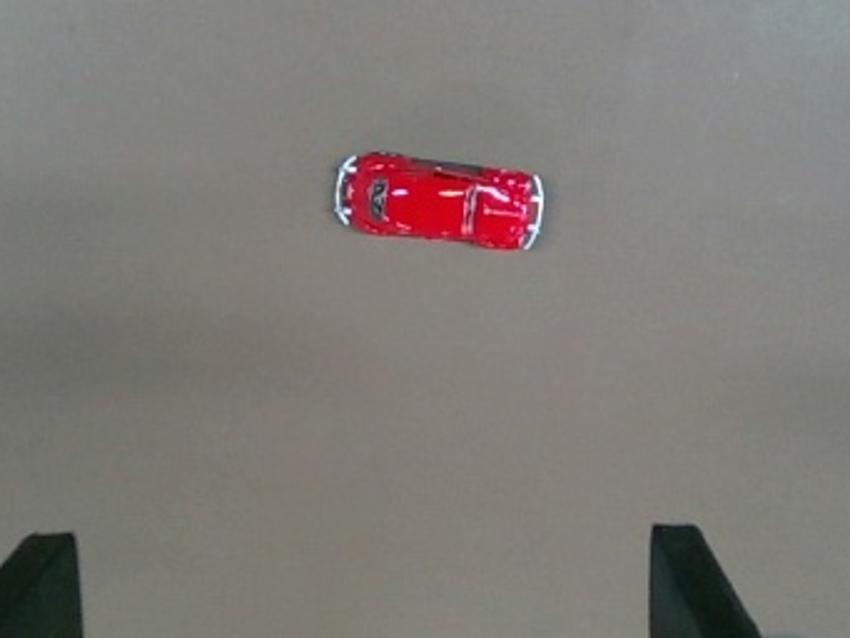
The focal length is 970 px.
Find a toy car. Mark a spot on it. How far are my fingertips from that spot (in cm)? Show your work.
Where the fingertips would meet: pixel (370, 548), depth ~ 16.4 cm
Toy car: pixel (387, 195), depth ~ 53.2 cm
Forward = object depth - fingertip depth = 53.2 - 16.4 = 36.8 cm
Right of the fingertips ~ -1.4 cm
Down from the fingertips ~ -5.5 cm
Distance = sqrt(forward**2 + right**2 + down**2) = sqrt(36.8**2 + (-1.4)**2 + (-5.5)**2) = 37.2 cm
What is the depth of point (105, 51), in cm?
54.5
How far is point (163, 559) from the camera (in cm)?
58.8
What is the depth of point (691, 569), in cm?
13.1
